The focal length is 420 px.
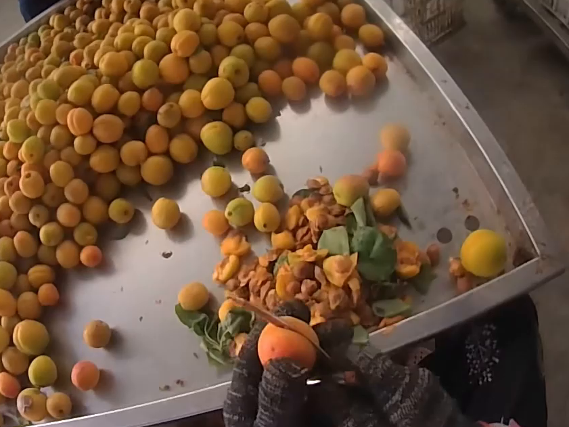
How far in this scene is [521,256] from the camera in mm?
436

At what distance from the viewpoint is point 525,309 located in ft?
1.30

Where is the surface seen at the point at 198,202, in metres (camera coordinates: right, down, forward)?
(-0.125, -0.017, 0.595)

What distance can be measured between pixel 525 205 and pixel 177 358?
1.471 feet

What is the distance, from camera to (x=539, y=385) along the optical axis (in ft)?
1.25

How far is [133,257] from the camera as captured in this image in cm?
56.1

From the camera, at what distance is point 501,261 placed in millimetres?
412

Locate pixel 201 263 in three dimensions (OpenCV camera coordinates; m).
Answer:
(-0.105, 0.064, 0.523)

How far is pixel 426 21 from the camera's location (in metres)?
0.96

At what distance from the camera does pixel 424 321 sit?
15.21 inches

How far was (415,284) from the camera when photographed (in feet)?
1.48

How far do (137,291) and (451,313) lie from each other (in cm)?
39.1

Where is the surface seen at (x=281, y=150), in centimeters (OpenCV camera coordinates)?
(-0.3, -9.1, 60.7)

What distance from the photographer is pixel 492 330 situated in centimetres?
40.6
